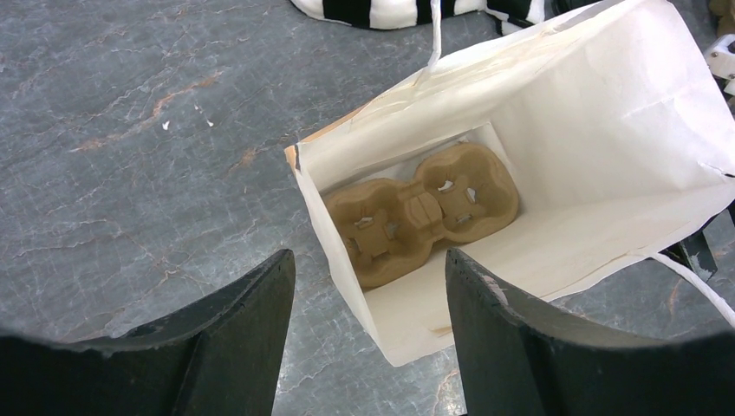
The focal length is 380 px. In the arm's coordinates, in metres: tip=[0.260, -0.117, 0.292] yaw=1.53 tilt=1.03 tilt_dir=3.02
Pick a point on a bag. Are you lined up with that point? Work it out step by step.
Bag: at (585, 95)
Where the gripper would land if lowered vertically: (337, 260)
Offset right in the picture ≈ 0.164 m
Offset up in the picture ≈ 0.113 m
Picture right, in the arm's axes = (cos(yaw), sin(yaw)) = (cos(1.53), sin(1.53)) = (0.041, 0.999)
Picture up, in the arm's axes = (-sin(yaw), cos(yaw)) = (-0.999, 0.041)
Move = offset right · picture right + offset up · picture up = 0.164 · (0.041, 0.999) + 0.113 · (-0.999, 0.041) = (-0.106, 0.168) m
New position = tip + move = (0.260, -0.117) + (-0.106, 0.168) = (0.154, 0.051) m
Length of the move = √((-0.106)² + 0.168²) = 0.199 m
Lined up (within 0.02 m)? 0.199 ≥ 0.02, so no
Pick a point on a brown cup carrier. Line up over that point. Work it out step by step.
Brown cup carrier: at (393, 216)
Where the gripper would land if lowered vertically: (337, 260)
Offset right in the picture ≈ 0.059 m
Offset up in the picture ≈ 0.047 m
Picture right, in the arm's axes = (cos(yaw), sin(yaw)) = (cos(1.53), sin(1.53)) = (0.041, 0.999)
Picture up, in the arm's axes = (-sin(yaw), cos(yaw)) = (-0.999, 0.041)
Move = offset right · picture right + offset up · picture up = 0.059 · (0.041, 0.999) + 0.047 · (-0.999, 0.041) = (-0.045, 0.061) m
New position = tip + move = (0.260, -0.117) + (-0.045, 0.061) = (0.215, -0.056) m
Length of the move = √((-0.045)² + 0.061²) = 0.076 m
Lined up before the move (within 0.02 m)? 0.076 ≥ 0.02, so no
